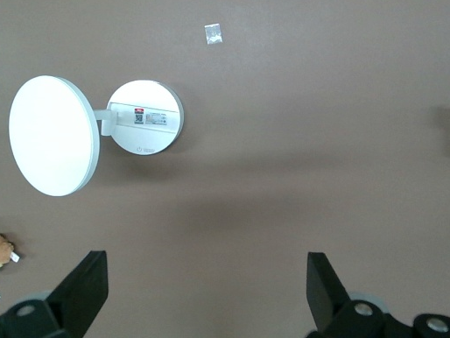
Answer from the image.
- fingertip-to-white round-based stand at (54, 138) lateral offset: Left by 15.6 cm
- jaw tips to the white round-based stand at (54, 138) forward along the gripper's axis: 16.1 cm
